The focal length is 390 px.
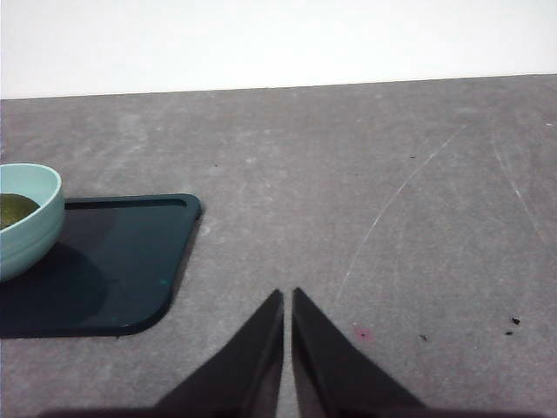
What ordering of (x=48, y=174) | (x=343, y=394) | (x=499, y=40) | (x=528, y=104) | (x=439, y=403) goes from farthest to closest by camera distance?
(x=499, y=40) > (x=528, y=104) > (x=48, y=174) > (x=439, y=403) > (x=343, y=394)

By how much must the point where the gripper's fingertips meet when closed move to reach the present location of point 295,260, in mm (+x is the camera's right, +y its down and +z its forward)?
(7, 12, 187)

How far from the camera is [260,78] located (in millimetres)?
675

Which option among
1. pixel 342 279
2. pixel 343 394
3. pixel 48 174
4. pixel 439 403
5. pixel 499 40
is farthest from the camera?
pixel 499 40

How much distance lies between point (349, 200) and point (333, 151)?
0.110 metres

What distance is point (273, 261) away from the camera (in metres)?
0.310

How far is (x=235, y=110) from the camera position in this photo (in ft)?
1.980

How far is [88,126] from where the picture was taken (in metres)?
0.571

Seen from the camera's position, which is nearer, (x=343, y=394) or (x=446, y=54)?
(x=343, y=394)

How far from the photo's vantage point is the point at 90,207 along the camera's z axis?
0.386 meters

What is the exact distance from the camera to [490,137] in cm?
48.1

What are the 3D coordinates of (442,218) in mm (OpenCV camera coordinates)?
(139, 9, 347)

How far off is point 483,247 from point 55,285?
33.2 cm

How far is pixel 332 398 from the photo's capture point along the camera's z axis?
6.9 centimetres

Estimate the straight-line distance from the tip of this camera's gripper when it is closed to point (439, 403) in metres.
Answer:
0.141

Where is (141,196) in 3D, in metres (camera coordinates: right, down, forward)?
(-0.144, -0.012, 0.394)

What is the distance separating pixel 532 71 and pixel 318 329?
2.464 feet

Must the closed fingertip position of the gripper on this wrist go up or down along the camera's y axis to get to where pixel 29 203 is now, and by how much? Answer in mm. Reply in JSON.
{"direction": "up", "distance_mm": 33}

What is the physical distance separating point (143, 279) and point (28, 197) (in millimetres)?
134

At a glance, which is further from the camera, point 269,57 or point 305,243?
point 269,57

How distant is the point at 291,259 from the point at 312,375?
0.749 feet

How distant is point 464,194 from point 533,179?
79 mm

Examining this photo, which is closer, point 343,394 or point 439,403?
point 343,394

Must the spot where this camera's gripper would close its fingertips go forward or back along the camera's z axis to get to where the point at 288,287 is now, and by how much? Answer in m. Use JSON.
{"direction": "forward", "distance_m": 0.163}

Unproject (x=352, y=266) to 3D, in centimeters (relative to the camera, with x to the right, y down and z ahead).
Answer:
(5.2, 4.5, 30.1)

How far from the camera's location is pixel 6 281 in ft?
0.993

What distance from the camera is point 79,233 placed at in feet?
1.150
